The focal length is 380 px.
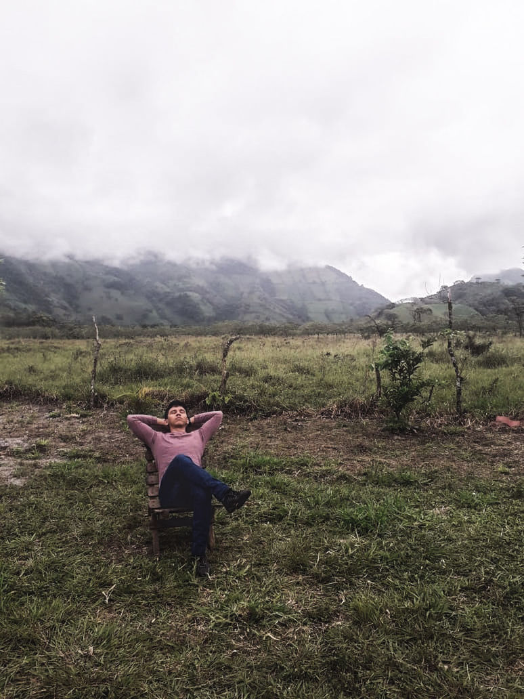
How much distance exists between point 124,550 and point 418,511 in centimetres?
360

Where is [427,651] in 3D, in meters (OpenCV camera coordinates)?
(1.22, 2.23, 2.79)

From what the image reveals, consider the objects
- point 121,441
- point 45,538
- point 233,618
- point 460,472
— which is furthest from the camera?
point 121,441

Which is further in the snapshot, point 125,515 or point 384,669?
point 125,515

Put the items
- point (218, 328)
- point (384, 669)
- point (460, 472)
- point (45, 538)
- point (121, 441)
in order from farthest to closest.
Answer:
point (218, 328)
point (121, 441)
point (460, 472)
point (45, 538)
point (384, 669)

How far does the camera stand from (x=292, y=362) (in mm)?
16203

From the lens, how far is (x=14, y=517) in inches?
195

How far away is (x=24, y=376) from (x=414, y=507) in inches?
548

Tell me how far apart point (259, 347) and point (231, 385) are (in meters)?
12.0

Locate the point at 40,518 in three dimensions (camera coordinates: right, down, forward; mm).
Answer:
(-2883, 2197, 4922)

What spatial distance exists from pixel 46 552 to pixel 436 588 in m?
4.00

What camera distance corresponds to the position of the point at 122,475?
20.9 ft

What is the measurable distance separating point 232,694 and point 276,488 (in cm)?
331

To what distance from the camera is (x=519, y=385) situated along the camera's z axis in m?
10.3

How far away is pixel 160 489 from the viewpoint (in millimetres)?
4383

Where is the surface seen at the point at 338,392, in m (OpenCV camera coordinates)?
(2.28, 1.27, 11.21)

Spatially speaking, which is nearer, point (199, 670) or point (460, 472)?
point (199, 670)

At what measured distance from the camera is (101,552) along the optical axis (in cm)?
420

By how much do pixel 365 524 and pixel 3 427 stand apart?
9002mm

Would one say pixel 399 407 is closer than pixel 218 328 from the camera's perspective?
Yes

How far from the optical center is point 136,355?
60.2ft

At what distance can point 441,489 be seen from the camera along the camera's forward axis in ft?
18.4

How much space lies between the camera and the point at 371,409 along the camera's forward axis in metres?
9.77
